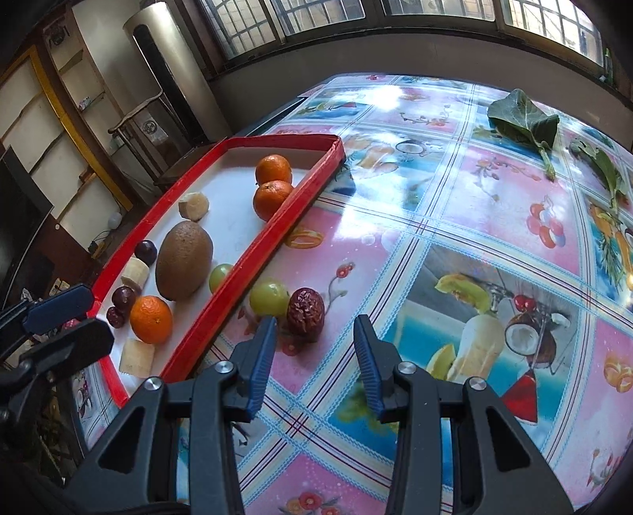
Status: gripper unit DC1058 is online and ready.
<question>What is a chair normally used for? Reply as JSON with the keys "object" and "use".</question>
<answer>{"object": "chair", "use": "sitting on"}</answer>
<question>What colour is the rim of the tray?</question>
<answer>The rim of the tray is red.</answer>
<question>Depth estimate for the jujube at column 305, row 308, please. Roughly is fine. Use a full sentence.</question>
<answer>The jujube at column 305, row 308 is at a depth of 5 inches.</answer>
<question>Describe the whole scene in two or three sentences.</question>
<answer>A table with a colourful patterned covering holds a tray of fruit and small pale blocks, with a few more fruits and some green leaves lying outside it. Dark gripper jaws reach in from the bottom of the view. Windows, shelves and a chair can be seen in the background.</answer>
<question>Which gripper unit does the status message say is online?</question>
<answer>The gripper unit that is online is DC1058.</answer>
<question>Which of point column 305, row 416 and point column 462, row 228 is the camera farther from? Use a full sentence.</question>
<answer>Of point column 305, row 416 and point column 462, row 228, the camera is farther from point column 462, row 228.</answer>
